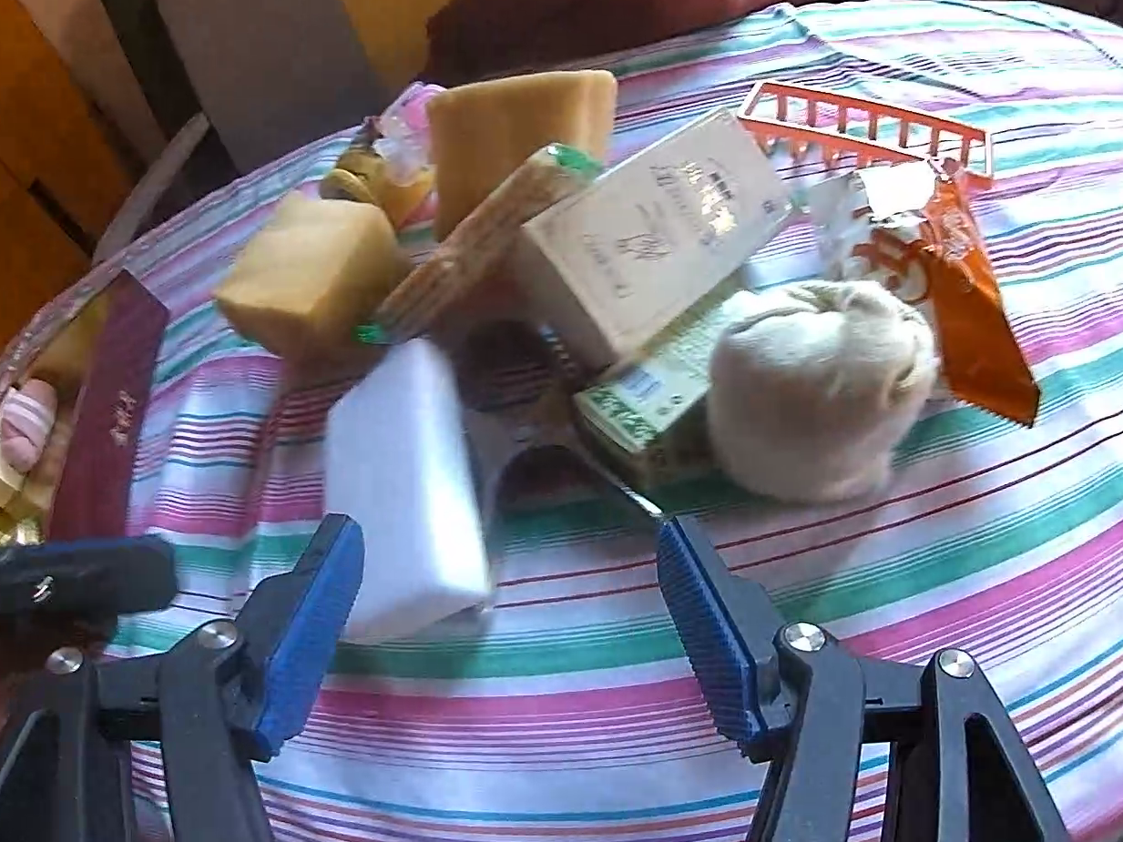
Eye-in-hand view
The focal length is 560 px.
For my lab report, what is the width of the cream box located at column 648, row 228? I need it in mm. 55 millimetres or so.
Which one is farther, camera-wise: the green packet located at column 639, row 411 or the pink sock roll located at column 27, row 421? The pink sock roll, by depth.
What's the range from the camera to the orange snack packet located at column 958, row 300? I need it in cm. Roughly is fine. 14 centimetres, roughly.
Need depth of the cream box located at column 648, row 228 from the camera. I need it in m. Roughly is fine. 0.19 metres or so.
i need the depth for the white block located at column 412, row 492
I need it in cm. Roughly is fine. The camera is 17 centimetres from the white block located at column 412, row 492.
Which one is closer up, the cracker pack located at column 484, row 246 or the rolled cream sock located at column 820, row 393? The rolled cream sock is the nearer one.
